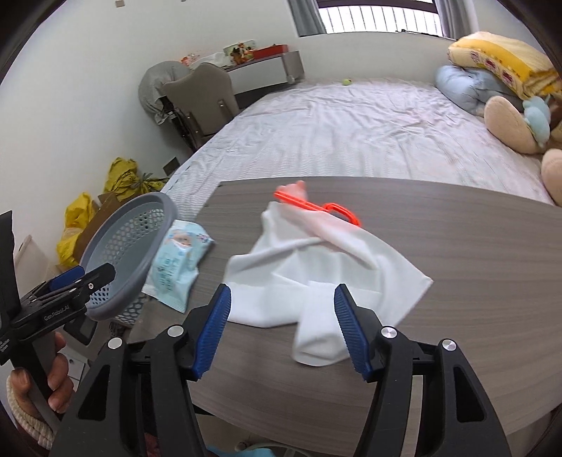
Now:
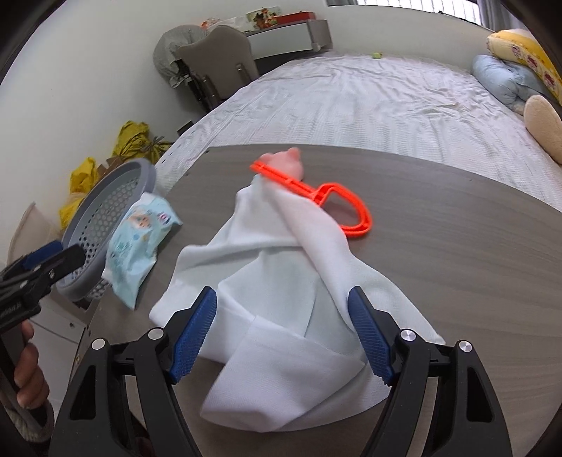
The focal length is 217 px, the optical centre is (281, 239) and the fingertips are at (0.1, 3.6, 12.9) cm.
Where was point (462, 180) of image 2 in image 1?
[429, 189]
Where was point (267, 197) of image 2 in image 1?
[284, 216]
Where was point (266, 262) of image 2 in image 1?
[300, 256]
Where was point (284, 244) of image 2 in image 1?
[312, 242]
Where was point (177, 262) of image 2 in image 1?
[226, 268]
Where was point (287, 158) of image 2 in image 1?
[296, 187]
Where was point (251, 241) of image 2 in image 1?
[288, 244]
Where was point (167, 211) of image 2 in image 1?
[202, 232]
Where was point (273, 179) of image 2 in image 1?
[292, 202]
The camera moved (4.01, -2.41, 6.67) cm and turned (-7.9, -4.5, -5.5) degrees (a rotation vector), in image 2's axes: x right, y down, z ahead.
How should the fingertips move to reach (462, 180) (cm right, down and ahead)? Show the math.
Same point in image 1: (429, 189)
Lens distortion: too large to triangulate
Depth ≈ 14.3 cm
Right of the camera ≈ 16.8 cm
Down from the camera ≈ -5.5 cm
From the fingertips = (right, down, depth) - fingertips = (16.8, -5.5, 14.3) - (0.1, 3.6, 12.9) = (16.7, -9.1, 1.4) cm
Between the fingers? no
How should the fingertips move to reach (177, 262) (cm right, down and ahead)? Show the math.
Same point in image 1: (226, 268)
Lens distortion: too large to triangulate
Depth ≈ 16.3 cm
Right of the camera ≈ -8.6 cm
Down from the camera ≈ 1.8 cm
From the fingertips = (right, down, depth) - fingertips = (-8.6, 1.8, 16.3) - (0.1, 3.6, 12.9) = (-8.7, -1.8, 3.4) cm
Between the fingers? no
